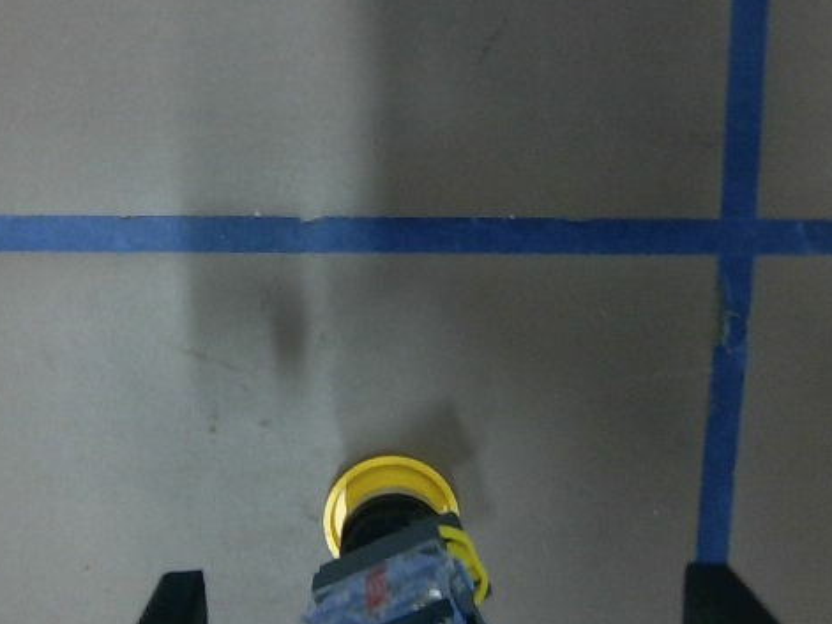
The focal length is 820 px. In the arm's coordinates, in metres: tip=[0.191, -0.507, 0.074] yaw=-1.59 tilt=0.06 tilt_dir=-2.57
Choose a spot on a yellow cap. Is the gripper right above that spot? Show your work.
Yellow cap: pixel (389, 474)
Going straight down, the gripper lands at: (428, 532)
Offset right in the image: about -0.007 m
Offset up in the image: about -0.005 m (measured in the arm's xy plane; from this camera angle, the point appears above the landing spot)
Image right, in the arm's axes = (cos(yaw), sin(yaw)) = (cos(-1.59), sin(-1.59)) = (-0.019, -1.000)
Image up, in the arm's axes = (-sin(yaw), cos(yaw)) = (1.000, -0.019)
Move = offset right * image right + offset up * image up = -0.007 * (-0.019, -1.000) + (-0.005) * (1.000, -0.019) = (-0.005, 0.007) m
Target = tip + move = (0.191, -0.507) + (-0.005, 0.007) = (0.186, -0.500) m
Distance to move = sqrt((-0.005)^2 + 0.007^2) = 0.009 m
Lined up (within 0.02 m)? 0.009 < 0.02, so yes
